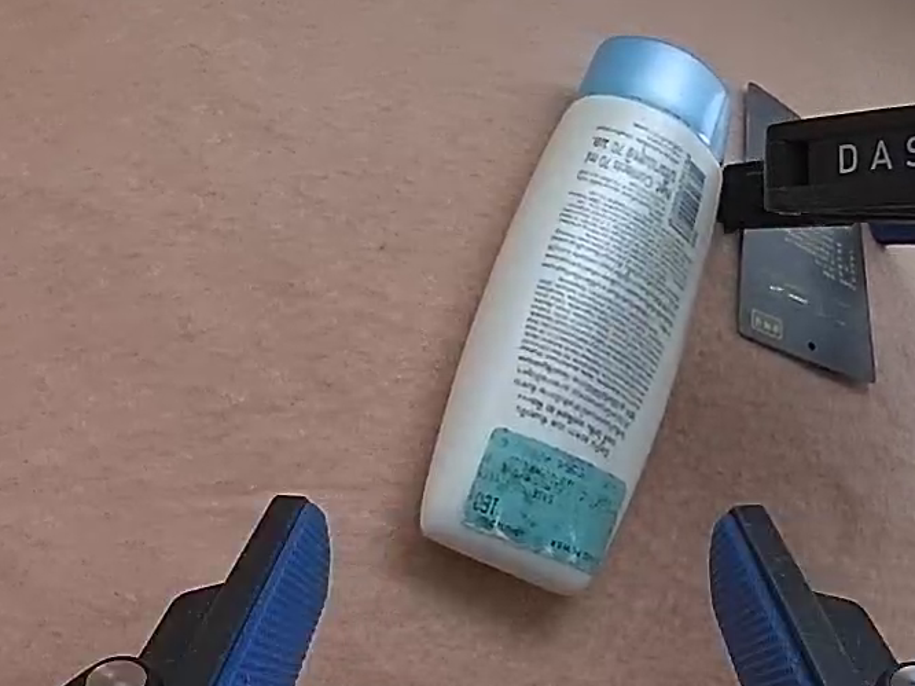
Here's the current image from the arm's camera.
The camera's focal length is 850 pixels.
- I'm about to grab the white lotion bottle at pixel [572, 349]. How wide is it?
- Approximately 0.044 meters
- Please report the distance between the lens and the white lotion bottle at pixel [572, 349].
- Approximately 0.166 meters
